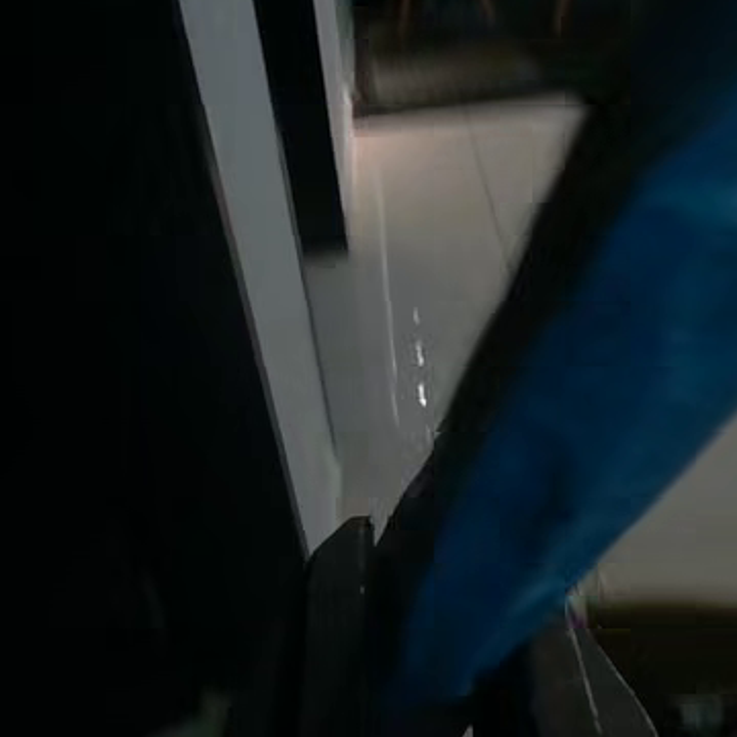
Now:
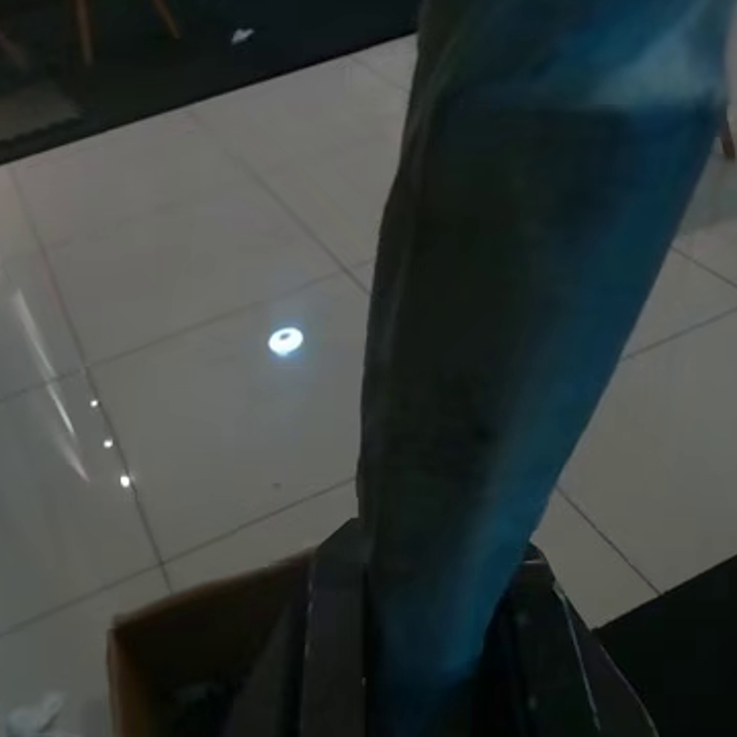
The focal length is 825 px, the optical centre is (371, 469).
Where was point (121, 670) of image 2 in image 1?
hidden
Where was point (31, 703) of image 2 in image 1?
hidden
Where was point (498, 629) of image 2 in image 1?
on the gripper
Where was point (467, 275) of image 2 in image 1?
moved
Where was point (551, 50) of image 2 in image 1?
on the gripper
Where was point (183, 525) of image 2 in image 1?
hidden
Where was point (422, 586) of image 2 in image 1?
on the gripper
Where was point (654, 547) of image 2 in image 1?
out of view
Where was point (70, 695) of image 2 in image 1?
hidden
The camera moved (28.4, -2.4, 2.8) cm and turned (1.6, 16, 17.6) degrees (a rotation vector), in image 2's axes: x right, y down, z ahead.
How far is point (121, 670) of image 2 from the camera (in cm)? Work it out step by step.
Same point in image 1: hidden, so can't triangulate
Estimated depth: about 80.1 cm
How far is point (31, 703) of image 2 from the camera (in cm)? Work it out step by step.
Same point in image 1: hidden, so can't triangulate
Estimated depth: about 95.3 cm
